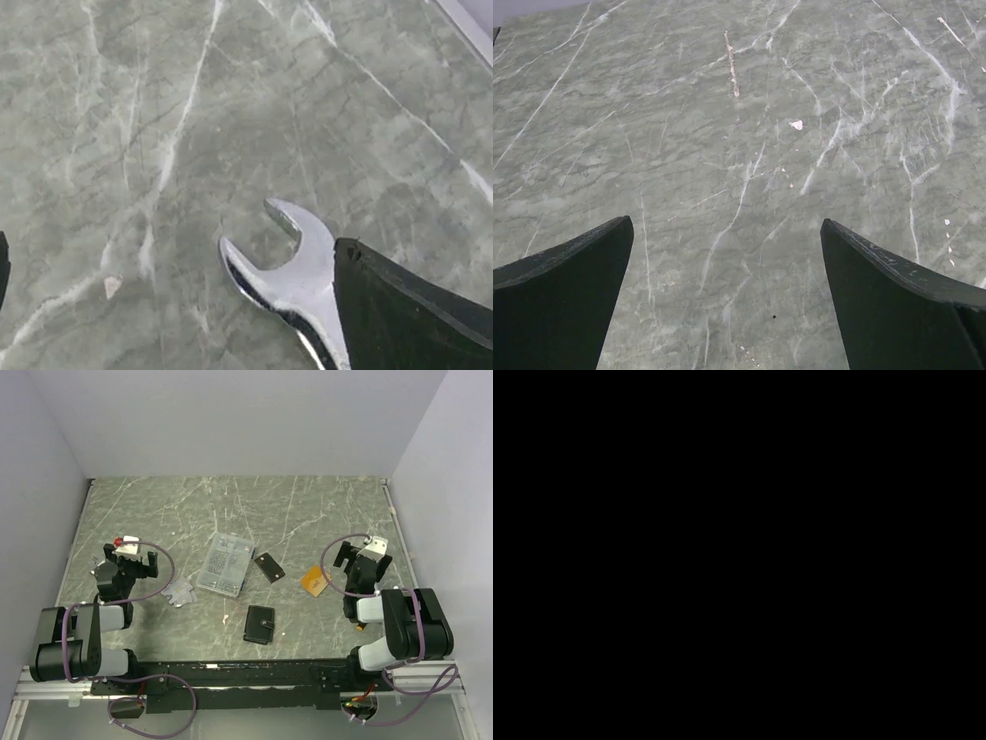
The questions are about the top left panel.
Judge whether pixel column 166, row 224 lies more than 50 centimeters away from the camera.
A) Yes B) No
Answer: B
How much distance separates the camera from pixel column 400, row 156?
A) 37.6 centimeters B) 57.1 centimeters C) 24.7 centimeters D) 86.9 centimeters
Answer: C
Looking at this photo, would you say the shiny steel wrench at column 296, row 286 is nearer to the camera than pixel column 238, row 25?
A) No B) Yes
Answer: B
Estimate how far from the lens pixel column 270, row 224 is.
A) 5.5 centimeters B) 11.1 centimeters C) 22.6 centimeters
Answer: C
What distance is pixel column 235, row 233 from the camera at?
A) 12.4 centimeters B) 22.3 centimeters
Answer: B
